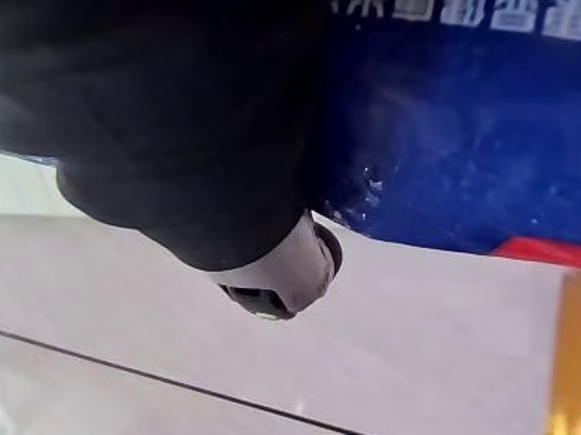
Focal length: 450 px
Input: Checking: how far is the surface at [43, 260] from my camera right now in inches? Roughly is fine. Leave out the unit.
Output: 19
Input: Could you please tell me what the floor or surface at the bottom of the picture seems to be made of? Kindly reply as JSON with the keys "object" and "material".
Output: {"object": "pale surface", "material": "smooth tile or a similar hard material"}
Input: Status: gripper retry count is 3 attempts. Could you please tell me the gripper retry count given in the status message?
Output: The gripper retry count is 3 attempts.
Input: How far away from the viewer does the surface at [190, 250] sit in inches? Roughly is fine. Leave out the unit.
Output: 3
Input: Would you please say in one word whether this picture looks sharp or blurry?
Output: Blurry
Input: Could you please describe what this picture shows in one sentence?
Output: It is a close-up of a dark, sleeve-like shape with a grey and black end poking out, beside a shiny blue item with white printed characters and a bit of red, above a pale surface crossed by a thin dark line.
